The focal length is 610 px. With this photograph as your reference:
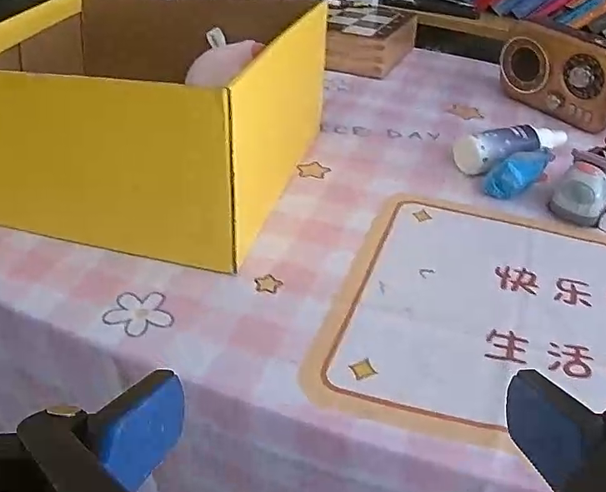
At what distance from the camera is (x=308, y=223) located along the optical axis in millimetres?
420

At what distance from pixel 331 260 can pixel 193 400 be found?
128 mm

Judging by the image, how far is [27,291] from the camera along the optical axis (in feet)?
1.153

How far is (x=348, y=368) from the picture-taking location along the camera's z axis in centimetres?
31.4

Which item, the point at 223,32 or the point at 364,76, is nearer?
the point at 223,32

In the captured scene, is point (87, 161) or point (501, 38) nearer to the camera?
point (87, 161)

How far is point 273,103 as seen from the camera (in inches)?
14.99

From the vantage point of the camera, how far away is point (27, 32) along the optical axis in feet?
1.486

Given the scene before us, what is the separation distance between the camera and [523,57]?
589mm

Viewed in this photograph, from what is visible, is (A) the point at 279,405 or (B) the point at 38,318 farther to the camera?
(B) the point at 38,318

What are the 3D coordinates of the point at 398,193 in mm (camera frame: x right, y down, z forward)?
(70, -38, 455)

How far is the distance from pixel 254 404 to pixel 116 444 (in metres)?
0.201

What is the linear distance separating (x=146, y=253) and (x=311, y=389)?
14.3cm

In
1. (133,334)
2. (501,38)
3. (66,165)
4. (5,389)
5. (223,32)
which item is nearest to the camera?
(133,334)

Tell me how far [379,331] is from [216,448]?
0.355ft

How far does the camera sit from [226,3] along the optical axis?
0.485 metres

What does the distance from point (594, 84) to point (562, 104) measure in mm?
43

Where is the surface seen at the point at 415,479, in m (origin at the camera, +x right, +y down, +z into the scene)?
(0.051, 0.109, 0.273)

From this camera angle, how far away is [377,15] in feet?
2.320

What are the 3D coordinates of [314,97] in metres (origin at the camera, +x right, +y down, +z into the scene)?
(0.009, -0.119, 0.489)

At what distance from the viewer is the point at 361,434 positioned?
0.915 feet

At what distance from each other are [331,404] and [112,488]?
0.755 feet

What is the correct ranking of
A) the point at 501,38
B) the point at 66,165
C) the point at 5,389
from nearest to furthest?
the point at 66,165, the point at 5,389, the point at 501,38
